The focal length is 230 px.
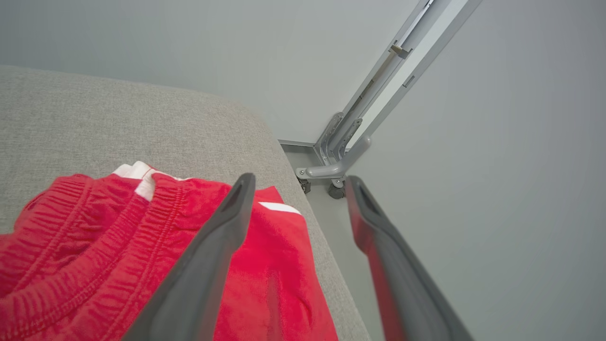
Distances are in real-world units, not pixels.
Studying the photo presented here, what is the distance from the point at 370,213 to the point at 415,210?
23.88 inches

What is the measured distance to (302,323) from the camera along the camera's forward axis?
150mm

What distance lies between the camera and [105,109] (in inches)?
9.15

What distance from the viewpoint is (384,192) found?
69.2 centimetres

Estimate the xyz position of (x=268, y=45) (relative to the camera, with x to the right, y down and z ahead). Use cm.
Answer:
(-7.7, -29.3, 55.8)

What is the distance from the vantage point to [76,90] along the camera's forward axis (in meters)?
0.235

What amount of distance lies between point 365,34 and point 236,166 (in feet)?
1.889

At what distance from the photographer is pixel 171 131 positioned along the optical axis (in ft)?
0.818

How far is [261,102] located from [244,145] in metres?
0.416

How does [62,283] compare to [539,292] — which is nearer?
[62,283]

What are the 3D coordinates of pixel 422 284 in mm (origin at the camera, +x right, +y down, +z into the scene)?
(33, 31, 61)

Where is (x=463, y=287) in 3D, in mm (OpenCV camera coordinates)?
(355, 263, 490)

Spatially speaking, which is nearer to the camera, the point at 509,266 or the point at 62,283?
the point at 62,283

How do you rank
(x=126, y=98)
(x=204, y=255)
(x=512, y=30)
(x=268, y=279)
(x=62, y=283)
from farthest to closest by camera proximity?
(x=512, y=30)
(x=126, y=98)
(x=268, y=279)
(x=62, y=283)
(x=204, y=255)

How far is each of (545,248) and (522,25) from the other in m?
0.426

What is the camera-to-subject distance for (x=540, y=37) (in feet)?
1.331

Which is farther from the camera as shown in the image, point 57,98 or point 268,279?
point 57,98

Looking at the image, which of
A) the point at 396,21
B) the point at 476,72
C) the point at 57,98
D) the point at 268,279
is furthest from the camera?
the point at 396,21

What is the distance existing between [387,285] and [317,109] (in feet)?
2.428

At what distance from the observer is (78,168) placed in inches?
6.93

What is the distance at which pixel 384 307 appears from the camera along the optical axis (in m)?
0.065

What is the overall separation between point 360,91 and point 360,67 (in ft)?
0.262

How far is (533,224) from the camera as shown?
406 mm
